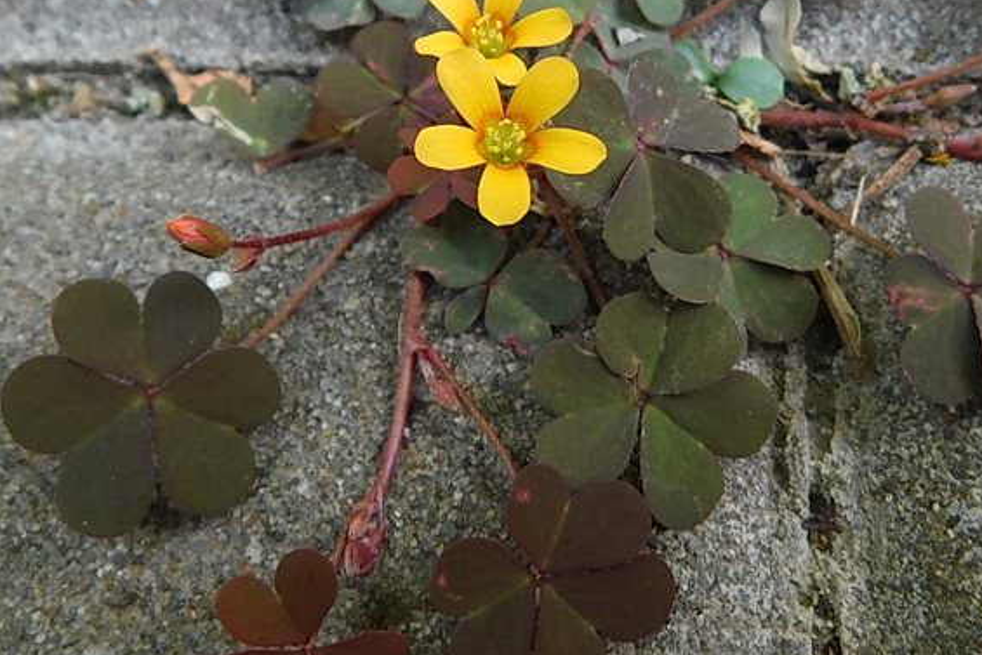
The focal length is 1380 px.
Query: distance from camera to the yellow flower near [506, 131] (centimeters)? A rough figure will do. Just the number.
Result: 8
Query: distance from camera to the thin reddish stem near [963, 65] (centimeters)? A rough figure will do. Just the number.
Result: 9
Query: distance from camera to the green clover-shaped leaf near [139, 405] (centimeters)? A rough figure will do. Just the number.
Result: 8
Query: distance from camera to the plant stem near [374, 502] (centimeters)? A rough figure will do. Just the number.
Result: 8
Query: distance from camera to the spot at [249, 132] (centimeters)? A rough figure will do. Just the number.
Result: 9
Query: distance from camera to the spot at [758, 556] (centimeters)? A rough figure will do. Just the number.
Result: 8
